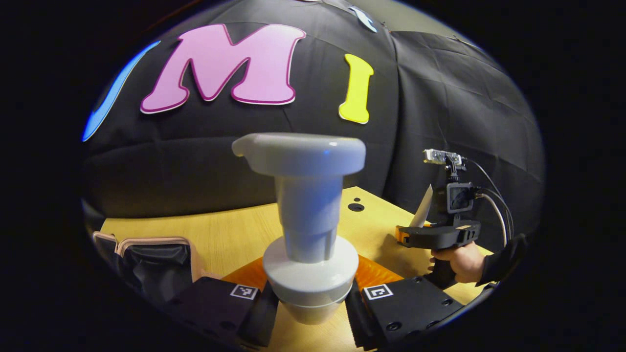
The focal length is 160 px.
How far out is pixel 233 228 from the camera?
362mm

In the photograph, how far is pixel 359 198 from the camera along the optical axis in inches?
24.22

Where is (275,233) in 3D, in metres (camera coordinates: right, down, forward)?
(-0.104, 0.156, 0.374)

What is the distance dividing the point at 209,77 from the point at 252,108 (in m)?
0.15

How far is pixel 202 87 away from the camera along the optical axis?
22.2 centimetres

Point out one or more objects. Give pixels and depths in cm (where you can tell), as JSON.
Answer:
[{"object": "white pump bottle", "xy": [309, 273], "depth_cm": 6.3}, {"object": "wooden counter", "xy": [230, 234], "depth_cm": 33.5}, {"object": "open suitcase", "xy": [151, 264]}]

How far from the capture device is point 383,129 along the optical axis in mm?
624

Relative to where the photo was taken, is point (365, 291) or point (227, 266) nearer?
point (365, 291)

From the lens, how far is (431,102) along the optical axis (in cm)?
56.2

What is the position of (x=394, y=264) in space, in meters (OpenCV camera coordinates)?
(0.183, 0.226, 0.288)

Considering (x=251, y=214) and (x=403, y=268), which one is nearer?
(x=403, y=268)

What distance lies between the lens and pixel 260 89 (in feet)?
0.99

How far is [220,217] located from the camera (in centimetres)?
38.7

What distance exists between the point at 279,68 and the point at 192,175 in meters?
0.37

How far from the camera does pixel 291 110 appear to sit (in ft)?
1.23

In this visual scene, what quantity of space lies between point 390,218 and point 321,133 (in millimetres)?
389

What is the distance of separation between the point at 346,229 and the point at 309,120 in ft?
1.19

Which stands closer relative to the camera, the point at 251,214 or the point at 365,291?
the point at 365,291
